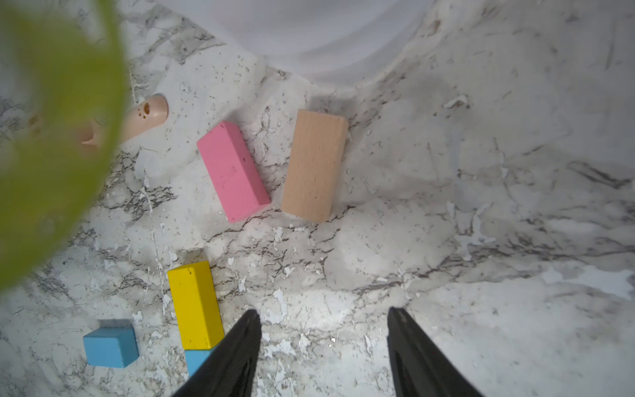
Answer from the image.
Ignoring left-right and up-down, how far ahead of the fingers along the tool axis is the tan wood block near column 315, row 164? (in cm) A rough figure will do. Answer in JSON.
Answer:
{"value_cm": 6}
